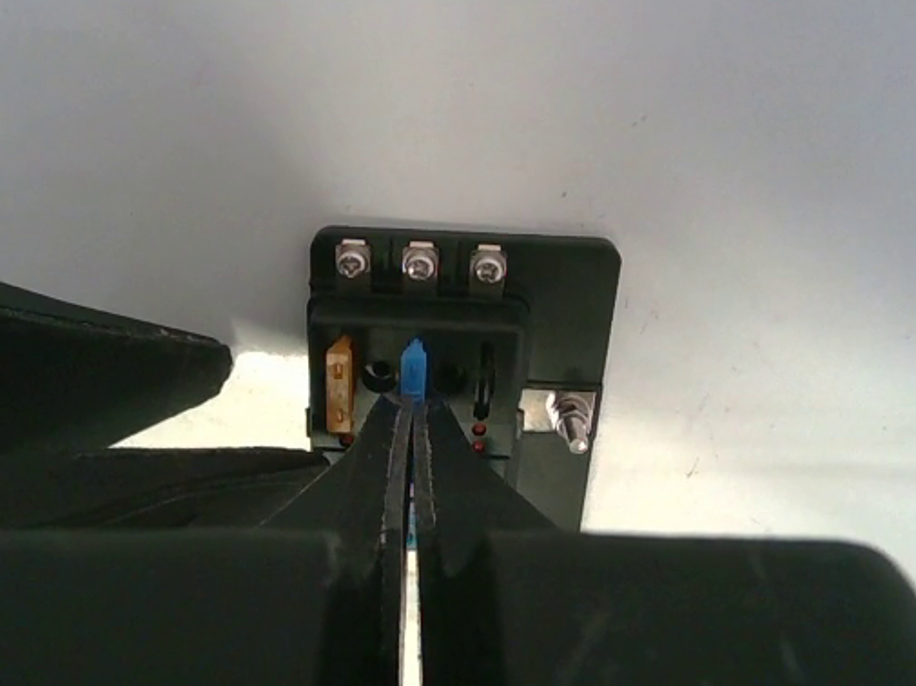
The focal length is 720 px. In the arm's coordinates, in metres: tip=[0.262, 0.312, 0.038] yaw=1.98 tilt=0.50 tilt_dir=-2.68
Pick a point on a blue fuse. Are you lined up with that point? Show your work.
Blue fuse: at (414, 362)
Going straight down, the gripper lands at: (401, 391)
Error right in the image ~ 0.003 m
Error up in the image ~ 0.010 m
Image right, in the arm's axes = (cos(yaw), sin(yaw)) = (cos(1.98), sin(1.98)) = (-0.398, 0.917)
Image up, in the arm's axes = (-sin(yaw), cos(yaw)) = (-0.917, -0.398)
Move = error right * image right + error up * image up = 0.003 * (-0.398, 0.917) + 0.010 * (-0.917, -0.398) = (-0.010, -0.001) m
New position = tip + move = (0.262, 0.312) + (-0.010, -0.001) = (0.252, 0.311) m
Distance to move = sqrt((-0.010)**2 + (-0.001)**2) = 0.010 m
Lined up (within 0.02 m)? 0.010 < 0.02, so yes
